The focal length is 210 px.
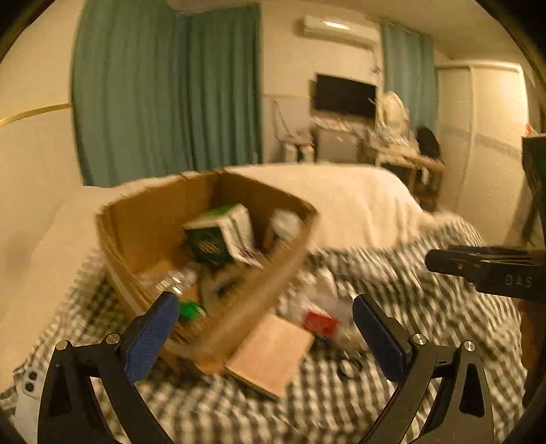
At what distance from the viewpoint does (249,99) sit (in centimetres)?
203.0

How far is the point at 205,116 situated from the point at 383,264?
2364 millimetres

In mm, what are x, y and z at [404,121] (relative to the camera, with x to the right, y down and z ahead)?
(1563, -1212, 1965)

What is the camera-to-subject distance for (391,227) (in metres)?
0.506

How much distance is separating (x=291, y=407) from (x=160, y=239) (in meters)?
0.338

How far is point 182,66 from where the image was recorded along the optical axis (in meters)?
1.736

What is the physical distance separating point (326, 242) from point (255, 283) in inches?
11.92

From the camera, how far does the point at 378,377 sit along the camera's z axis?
20.3 centimetres

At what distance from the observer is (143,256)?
0.315m

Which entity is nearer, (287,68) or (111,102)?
(111,102)

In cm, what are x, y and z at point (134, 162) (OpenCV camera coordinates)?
(-100.1, -45.2, 125.6)

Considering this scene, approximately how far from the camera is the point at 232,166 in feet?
7.848

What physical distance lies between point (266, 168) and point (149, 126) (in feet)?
4.439

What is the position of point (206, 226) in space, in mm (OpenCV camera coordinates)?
(-107, 7, 330)

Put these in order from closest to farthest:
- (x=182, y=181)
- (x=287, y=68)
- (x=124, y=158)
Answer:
1. (x=182, y=181)
2. (x=124, y=158)
3. (x=287, y=68)

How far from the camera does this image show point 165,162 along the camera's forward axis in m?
1.810

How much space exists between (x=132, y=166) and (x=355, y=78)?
2.362m

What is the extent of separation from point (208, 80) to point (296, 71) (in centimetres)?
95.6

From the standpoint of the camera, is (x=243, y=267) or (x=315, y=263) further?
(x=315, y=263)

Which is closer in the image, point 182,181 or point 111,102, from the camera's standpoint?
point 182,181

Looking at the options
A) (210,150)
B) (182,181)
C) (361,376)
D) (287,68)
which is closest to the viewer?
(361,376)

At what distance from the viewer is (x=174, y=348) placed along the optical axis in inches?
5.59

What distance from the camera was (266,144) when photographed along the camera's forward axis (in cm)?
224.4
